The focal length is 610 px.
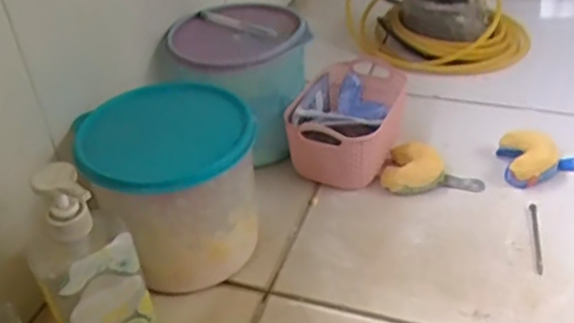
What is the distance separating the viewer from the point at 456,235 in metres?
0.642

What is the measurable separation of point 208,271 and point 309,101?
0.287 meters

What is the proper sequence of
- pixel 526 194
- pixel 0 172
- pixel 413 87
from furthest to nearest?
pixel 413 87 > pixel 526 194 > pixel 0 172

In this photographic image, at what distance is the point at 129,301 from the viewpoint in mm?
522

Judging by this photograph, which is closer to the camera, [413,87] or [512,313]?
[512,313]

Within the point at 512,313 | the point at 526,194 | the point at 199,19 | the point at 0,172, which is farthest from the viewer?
the point at 199,19

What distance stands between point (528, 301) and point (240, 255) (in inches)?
10.99

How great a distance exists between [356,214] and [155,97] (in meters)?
0.257

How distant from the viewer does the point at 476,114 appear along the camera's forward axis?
807 mm

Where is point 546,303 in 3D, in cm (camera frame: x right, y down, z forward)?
(24.5, 13.4, 57.0)

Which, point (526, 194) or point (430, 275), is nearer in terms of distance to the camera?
point (430, 275)

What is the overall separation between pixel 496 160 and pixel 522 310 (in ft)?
0.733

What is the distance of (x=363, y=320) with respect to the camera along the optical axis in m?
0.567

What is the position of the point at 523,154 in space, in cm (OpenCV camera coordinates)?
(27.5, -0.9, 70.3)

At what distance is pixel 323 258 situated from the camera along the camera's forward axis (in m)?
0.627

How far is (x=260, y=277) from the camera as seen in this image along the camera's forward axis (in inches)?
24.14

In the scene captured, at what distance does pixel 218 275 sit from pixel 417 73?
0.458m

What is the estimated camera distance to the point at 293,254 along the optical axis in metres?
0.635

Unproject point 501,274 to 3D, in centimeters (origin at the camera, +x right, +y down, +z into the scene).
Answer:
(21.2, 11.2, 59.7)

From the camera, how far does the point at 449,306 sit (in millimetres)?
572

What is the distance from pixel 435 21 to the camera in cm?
91.4

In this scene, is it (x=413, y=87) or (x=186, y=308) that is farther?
(x=413, y=87)

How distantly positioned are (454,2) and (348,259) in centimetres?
46.9
